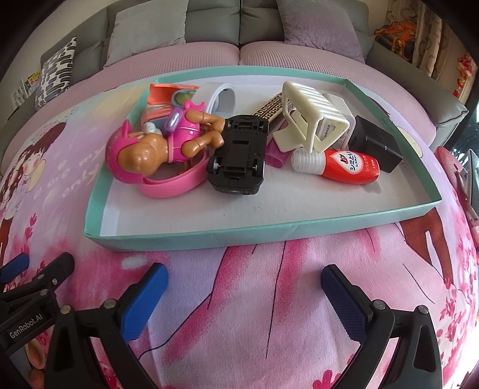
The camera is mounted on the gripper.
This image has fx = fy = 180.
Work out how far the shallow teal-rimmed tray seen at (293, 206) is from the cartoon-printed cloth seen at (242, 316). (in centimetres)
They're about 7.9 cm apart.
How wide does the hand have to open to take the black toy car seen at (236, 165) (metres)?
It's about 0.032 m across.
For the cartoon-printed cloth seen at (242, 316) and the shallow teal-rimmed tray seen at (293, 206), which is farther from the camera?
It would be the shallow teal-rimmed tray.
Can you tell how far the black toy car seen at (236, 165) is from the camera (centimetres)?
I'd say 10.6 cm.
